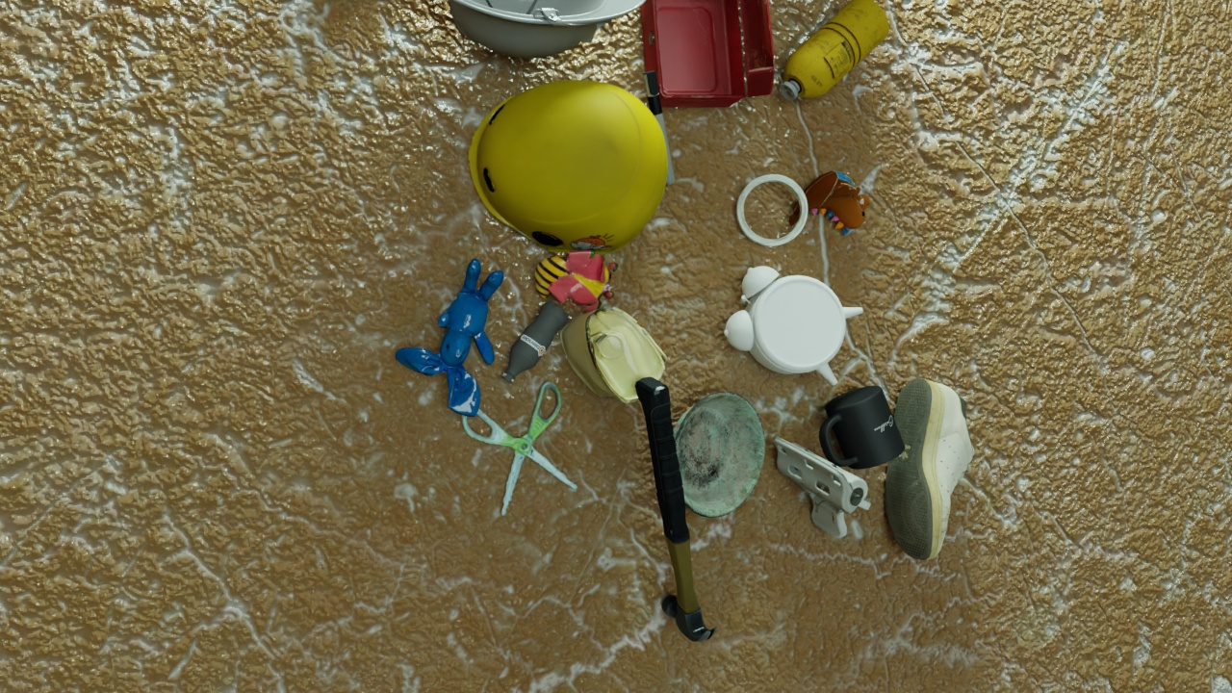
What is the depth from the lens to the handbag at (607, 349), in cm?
105.3
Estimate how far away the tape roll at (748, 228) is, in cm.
116.0
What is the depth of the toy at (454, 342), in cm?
102.8
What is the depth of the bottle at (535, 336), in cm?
106.7
